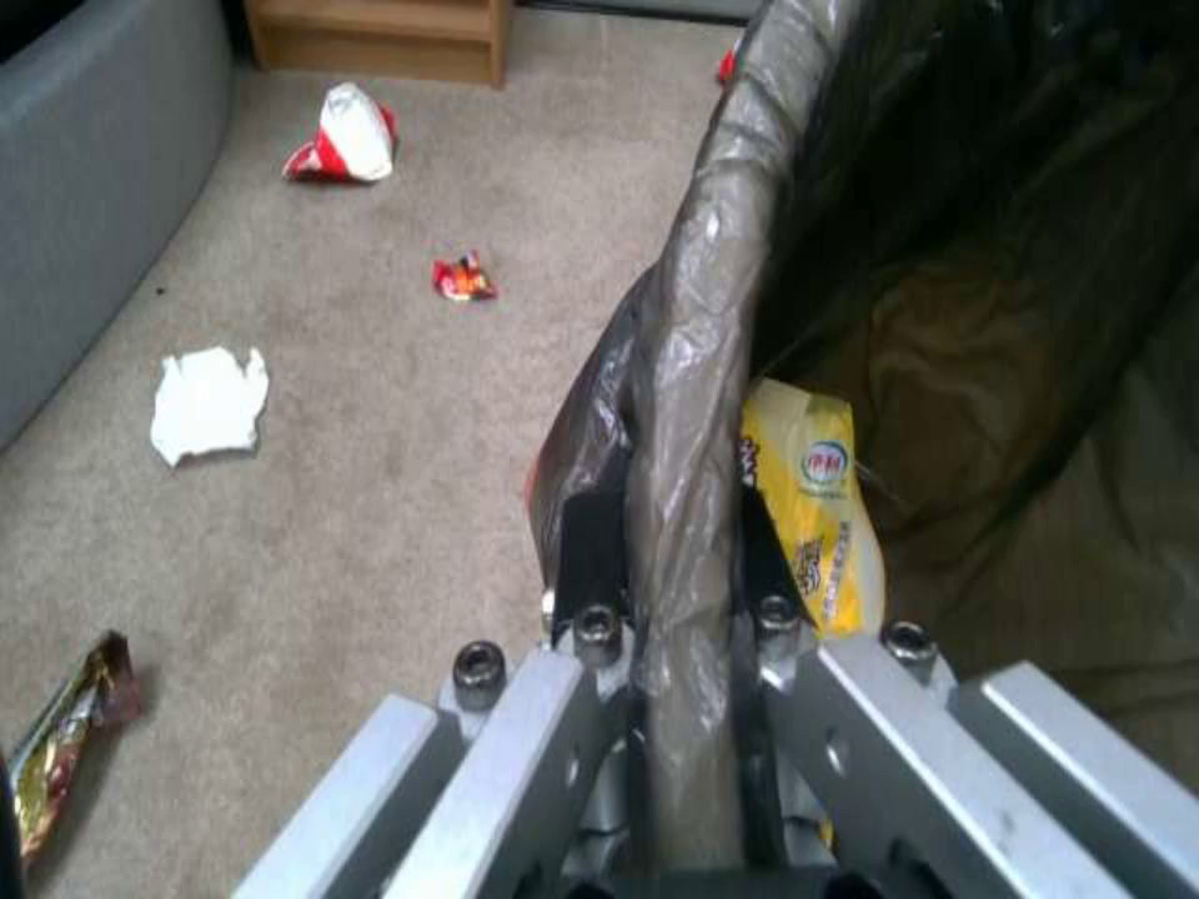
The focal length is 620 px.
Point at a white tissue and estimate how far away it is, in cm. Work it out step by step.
Location: (210, 403)
Endpoints: (199, 351), (218, 454)
Span in pixels = sqrt((218 - 199)**2 + (454 - 351)**2) = 105 px
Actual span ~ 9.3 cm
Distance from the camera = focal length * actual span / span in pixels = 620 * 9.3 / 105 = 54.9 cm
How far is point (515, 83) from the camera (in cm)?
100.1
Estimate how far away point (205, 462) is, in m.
0.55
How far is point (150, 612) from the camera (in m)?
0.47
